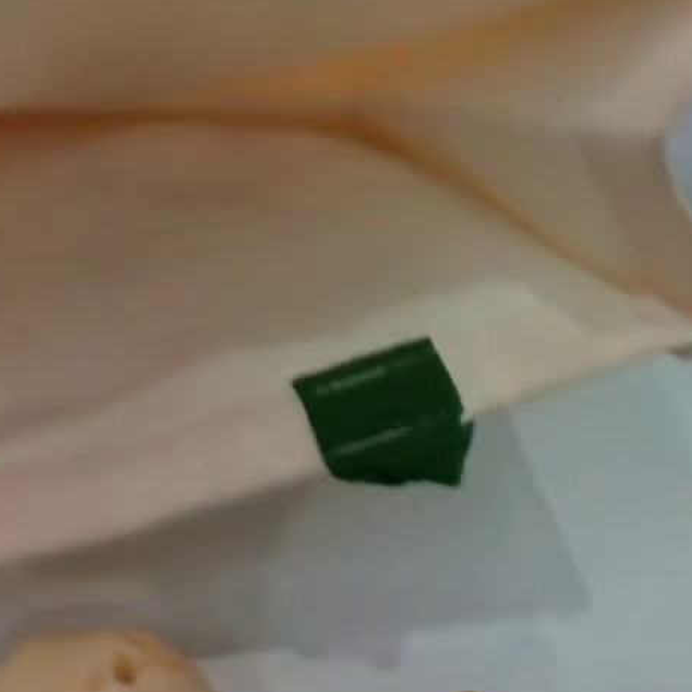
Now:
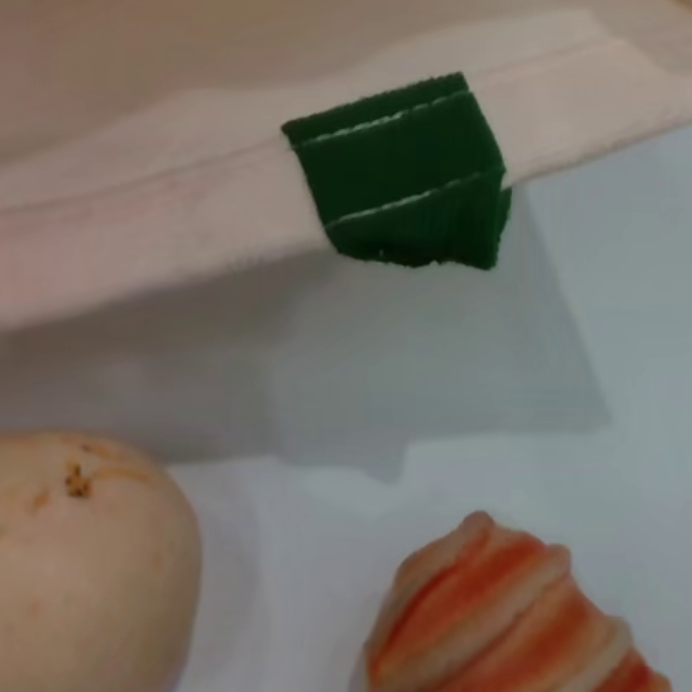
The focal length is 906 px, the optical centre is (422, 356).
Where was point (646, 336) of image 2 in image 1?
[627, 541]
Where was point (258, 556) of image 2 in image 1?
out of view
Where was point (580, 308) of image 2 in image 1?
[566, 517]
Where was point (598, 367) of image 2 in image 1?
[585, 570]
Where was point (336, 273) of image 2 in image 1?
[350, 496]
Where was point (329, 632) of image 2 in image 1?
out of view
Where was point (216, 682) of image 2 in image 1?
out of view
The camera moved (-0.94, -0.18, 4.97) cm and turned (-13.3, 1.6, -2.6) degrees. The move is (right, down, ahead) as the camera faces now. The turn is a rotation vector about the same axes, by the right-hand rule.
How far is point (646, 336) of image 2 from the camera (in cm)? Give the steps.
In image 1: (627, 541)
Lens distortion: small
Without the rotation = (627, 541) rotated by (13.3, -1.6, 2.6) degrees = (593, 336)
Shift in x = 593 - 646 = -53 px
Pixels from centre = 593 - 422 = 171 px
Depth = (focal length × move right - pixels from centre × move ahead) / shift = (906 × (-0.94) - 171 × 4.97) / (-53) = (-851.64 - 849.87) / (-53) = -1701.51 / (-53) = 32.1 cm
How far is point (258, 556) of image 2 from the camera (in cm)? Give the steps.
In image 1: out of view, so can't triangulate
Depth ≈ 24.9 cm
